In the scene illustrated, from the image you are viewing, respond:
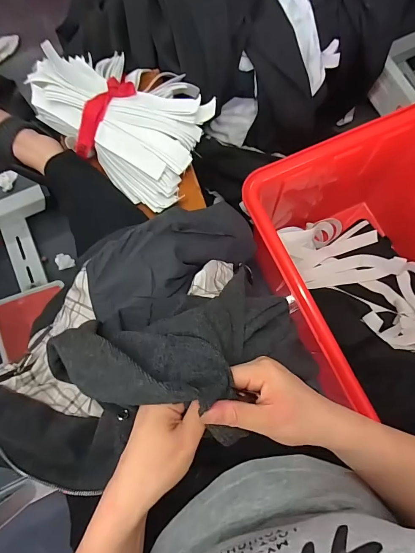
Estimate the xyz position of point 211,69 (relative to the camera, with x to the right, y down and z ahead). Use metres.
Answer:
(0.008, -0.446, 0.720)

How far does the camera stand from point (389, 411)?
0.806m

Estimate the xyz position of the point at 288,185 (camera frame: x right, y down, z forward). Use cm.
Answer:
(18.0, -20.4, 74.7)

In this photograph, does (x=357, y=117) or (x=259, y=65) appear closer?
(x=259, y=65)

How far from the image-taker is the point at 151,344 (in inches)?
11.64

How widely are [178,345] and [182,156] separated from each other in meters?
0.420

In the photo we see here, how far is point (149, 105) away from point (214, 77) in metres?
0.225

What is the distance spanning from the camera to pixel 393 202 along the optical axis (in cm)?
100.5

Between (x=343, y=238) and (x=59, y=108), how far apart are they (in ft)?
2.587

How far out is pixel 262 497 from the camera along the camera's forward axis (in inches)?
12.62

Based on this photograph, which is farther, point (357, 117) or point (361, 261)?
point (357, 117)

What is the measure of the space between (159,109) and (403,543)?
638 millimetres

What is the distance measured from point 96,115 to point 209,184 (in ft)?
1.337

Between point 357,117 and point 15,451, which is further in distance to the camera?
point 357,117

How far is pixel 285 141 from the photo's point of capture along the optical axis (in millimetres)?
849

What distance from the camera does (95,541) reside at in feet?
0.892

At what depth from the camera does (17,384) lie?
38.9cm

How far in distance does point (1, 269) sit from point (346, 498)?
1189mm

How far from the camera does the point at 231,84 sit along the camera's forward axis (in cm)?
76.5

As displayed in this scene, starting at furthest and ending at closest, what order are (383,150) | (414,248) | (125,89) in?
(414,248) > (383,150) > (125,89)

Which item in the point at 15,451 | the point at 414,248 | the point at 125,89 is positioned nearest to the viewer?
the point at 15,451

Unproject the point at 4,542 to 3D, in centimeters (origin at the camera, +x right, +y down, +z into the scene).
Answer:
(-57.6, 75.3, 94.9)

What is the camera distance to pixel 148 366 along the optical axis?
11.21 inches
